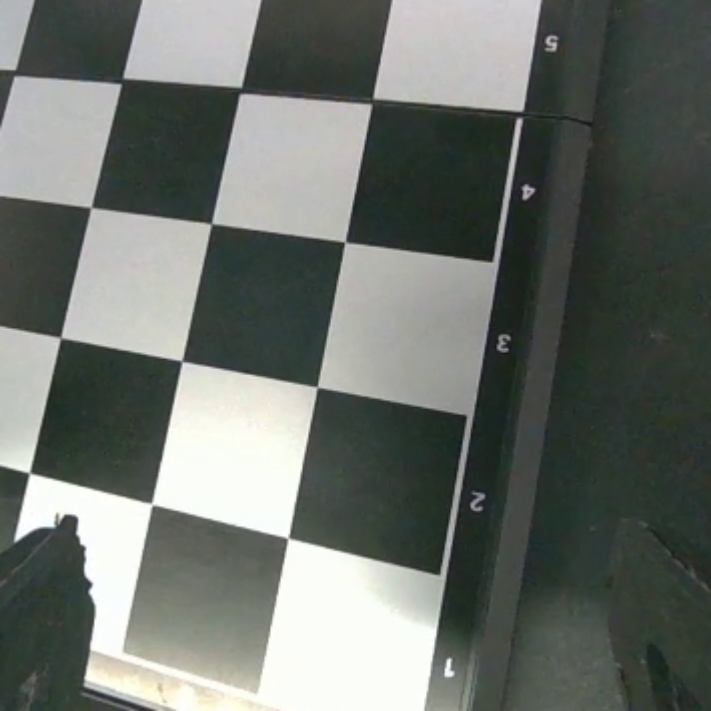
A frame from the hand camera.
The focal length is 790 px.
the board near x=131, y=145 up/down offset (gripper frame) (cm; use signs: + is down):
-2.3
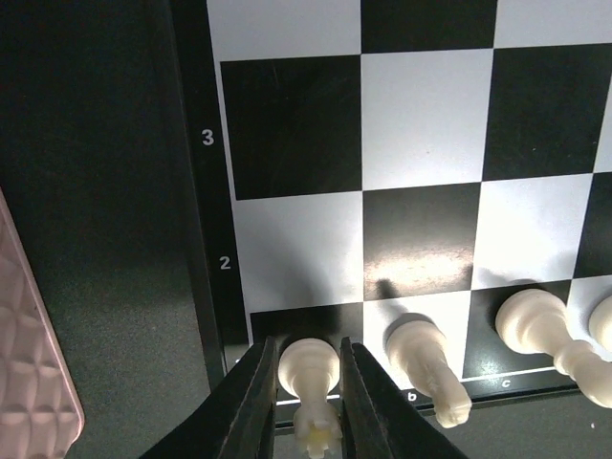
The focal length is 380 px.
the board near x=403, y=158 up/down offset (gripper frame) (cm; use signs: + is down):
-4.8
